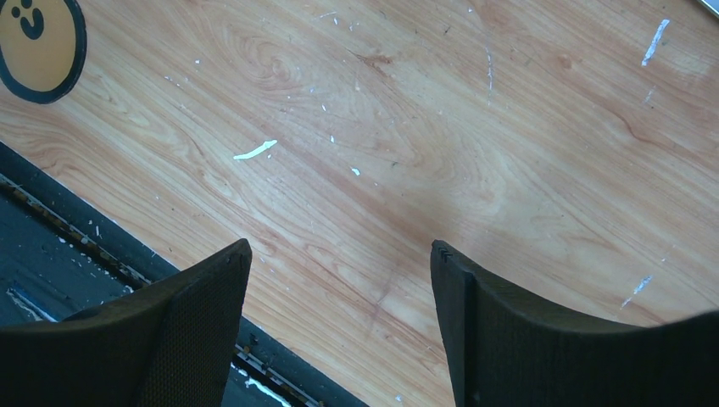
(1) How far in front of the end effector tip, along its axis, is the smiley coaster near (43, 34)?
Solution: Still 18.2 cm.
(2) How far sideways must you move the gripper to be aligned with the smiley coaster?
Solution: Looks like 22.4 cm left.
